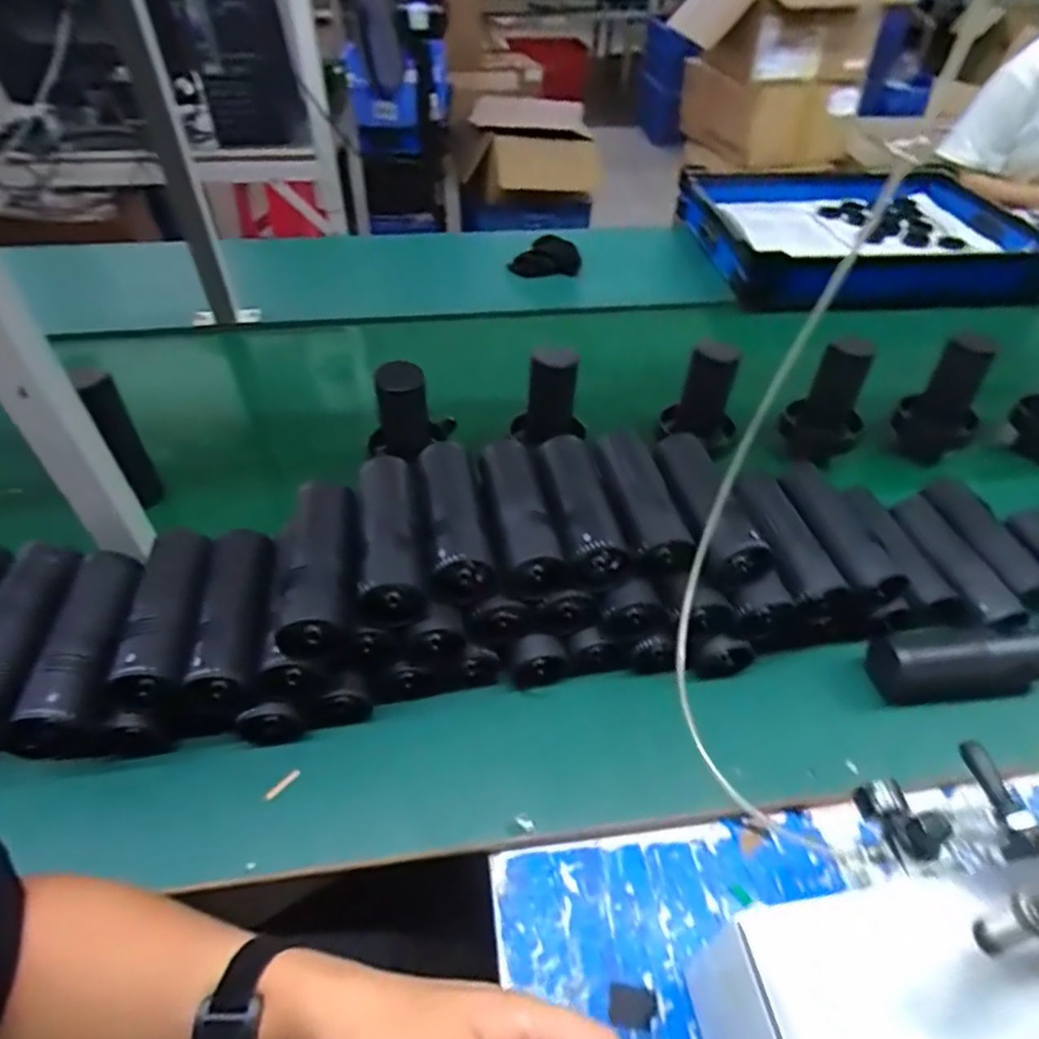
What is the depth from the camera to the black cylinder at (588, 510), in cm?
59.6
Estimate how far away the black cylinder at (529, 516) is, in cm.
58.8
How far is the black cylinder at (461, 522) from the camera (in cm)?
58.6
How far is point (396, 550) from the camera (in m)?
0.542
